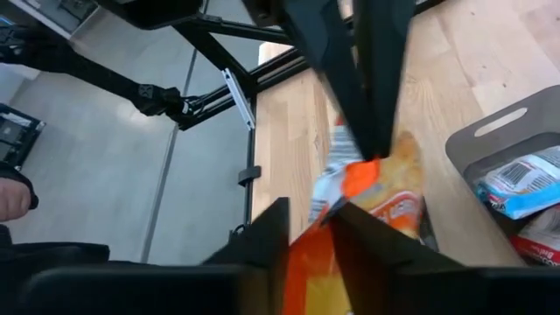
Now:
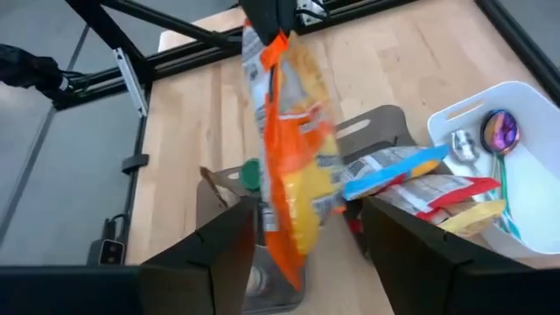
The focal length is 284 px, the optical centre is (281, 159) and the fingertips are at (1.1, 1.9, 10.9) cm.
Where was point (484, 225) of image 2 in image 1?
out of view
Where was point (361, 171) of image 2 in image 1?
[526, 177]
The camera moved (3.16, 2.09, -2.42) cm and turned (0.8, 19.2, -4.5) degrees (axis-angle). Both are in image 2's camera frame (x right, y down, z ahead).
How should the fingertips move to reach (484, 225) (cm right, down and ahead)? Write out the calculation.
Match in image 1: out of view, so can't triangulate
Depth by eye ≈ 26.5 cm
Right of the camera ≈ 19.2 cm
Down from the camera ≈ 6.3 cm
Offset = (right, down, depth) − fingertips = (19.2, 6.3, 26.5) − (1.1, 1.9, 10.9) = (18.1, 4.4, 15.6) cm
Between the fingers? no
